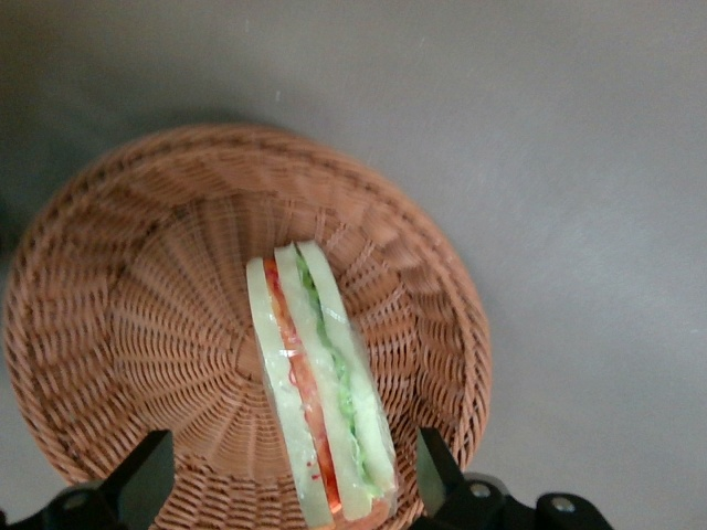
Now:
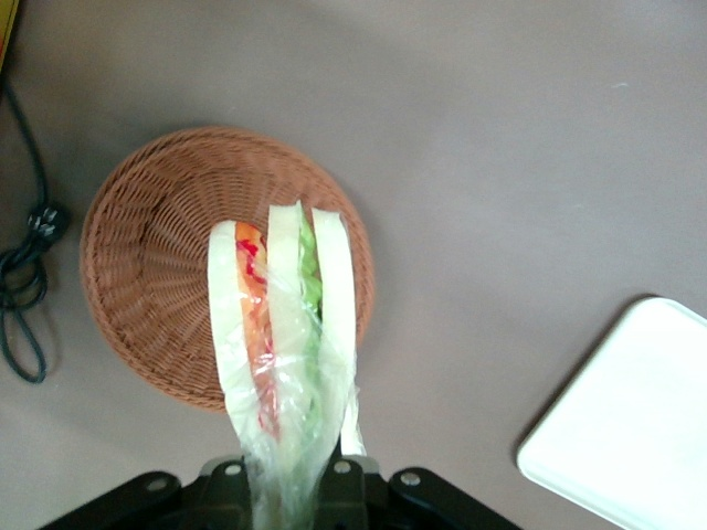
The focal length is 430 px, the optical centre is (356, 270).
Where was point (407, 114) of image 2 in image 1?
[564, 135]
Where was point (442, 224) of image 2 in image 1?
[587, 313]
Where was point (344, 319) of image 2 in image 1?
moved
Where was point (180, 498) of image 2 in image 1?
on the gripper
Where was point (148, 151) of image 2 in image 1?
[129, 157]
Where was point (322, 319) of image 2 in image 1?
moved
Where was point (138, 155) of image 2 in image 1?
[111, 161]
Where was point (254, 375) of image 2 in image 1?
moved
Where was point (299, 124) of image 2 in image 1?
[386, 132]
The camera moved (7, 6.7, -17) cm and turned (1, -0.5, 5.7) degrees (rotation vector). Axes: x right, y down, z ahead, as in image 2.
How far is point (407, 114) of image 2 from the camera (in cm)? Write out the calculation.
In image 1: (564, 135)
Lens distortion: small
Corrected for the turn = (564, 135) rotated by (-1, 0.5, -5.7) degrees = (553, 123)
Shift in x = 553 - 407 = 146 px
Pixels from centre = 553 - 356 = 197 px
Depth = (focal length · move right - pixels from centre · move ahead) / shift = (430 · 7 - 197 · (-17)) / 146 = (3010 - (-3349)) / 146 = 6359 / 146 = 43.6 cm
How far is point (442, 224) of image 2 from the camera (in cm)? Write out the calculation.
In image 1: (587, 313)
Lens distortion: small
Corrected for the turn = (587, 313) rotated by (-1, 0.5, -5.7) degrees = (596, 297)
Shift in x = 596 - 442 = 154 px
Pixels from centre = 596 - 356 = 240 px
Depth = (focal length · move right - pixels from centre · move ahead) / shift = (430 · 7 - 240 · (-17)) / 154 = (3010 - (-4080)) / 154 = 7090 / 154 = 46.0 cm
